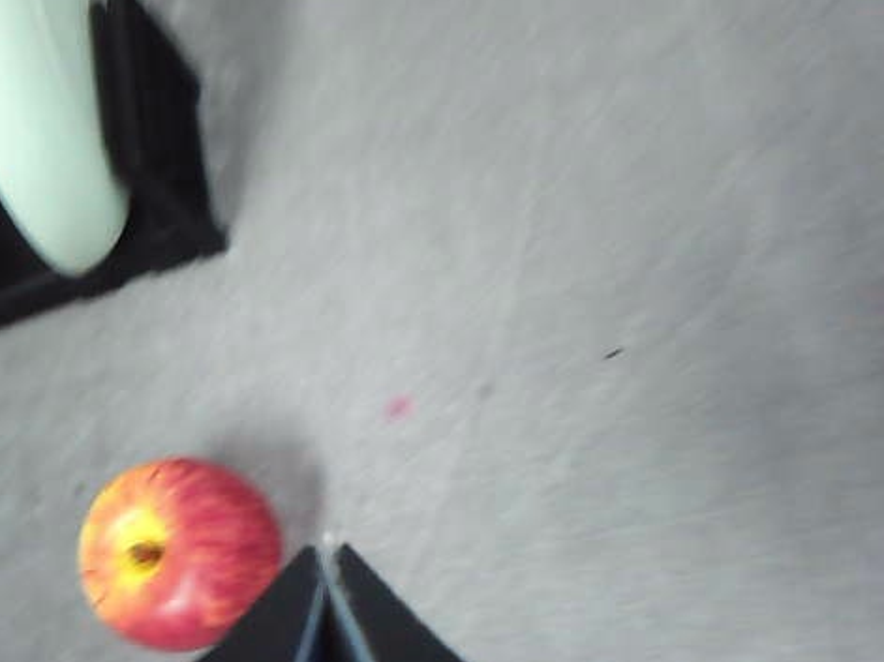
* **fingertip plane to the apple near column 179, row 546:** 147 mm
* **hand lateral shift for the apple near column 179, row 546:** left: 53 mm
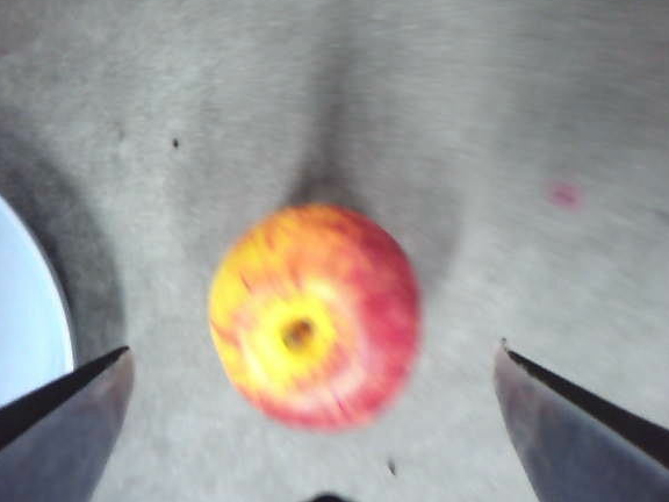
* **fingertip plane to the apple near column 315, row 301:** 28 mm
